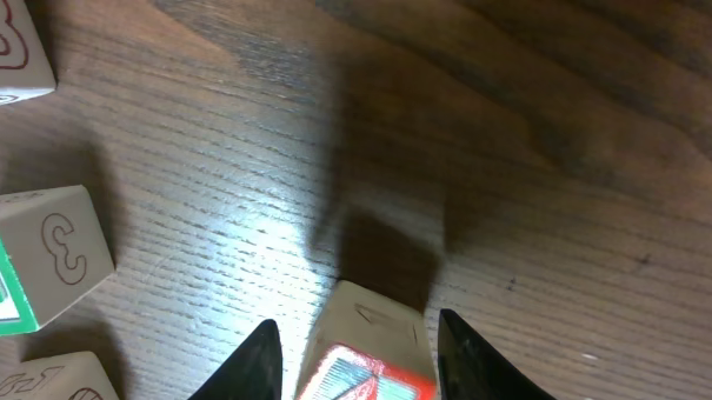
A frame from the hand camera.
the block seen at column 42, row 254 lateral offset (cm):
7.7 to the left
tool tip to the block seen at column 42, row 254 along axis (cm):
0.9
